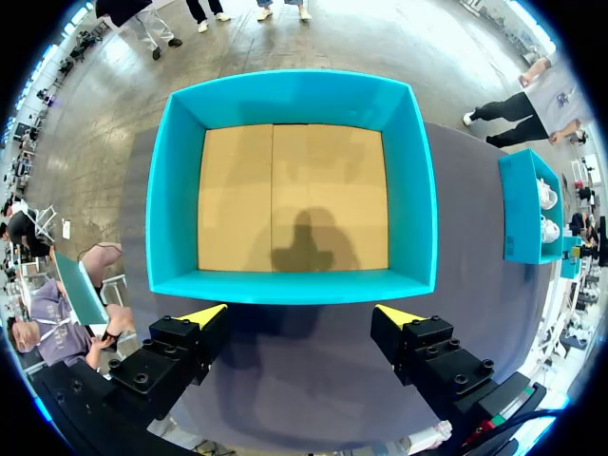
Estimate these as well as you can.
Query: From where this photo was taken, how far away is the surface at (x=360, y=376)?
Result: 0.346 m
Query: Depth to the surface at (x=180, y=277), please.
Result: 0.266 m
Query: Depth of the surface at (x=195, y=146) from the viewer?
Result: 0.312 m
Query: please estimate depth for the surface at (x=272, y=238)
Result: 0.342 m
